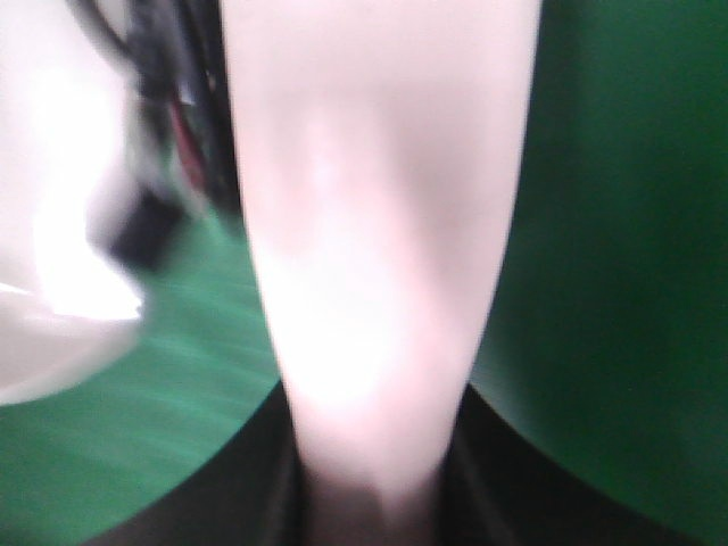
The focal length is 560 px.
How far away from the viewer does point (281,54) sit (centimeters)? 7.7 cm or so.
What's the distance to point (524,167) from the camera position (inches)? Point (524,167) sits about 5.5 in away.
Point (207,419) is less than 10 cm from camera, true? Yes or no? no
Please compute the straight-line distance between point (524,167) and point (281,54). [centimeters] Estimated: 8.1 cm.
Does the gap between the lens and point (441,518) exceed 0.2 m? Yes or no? no
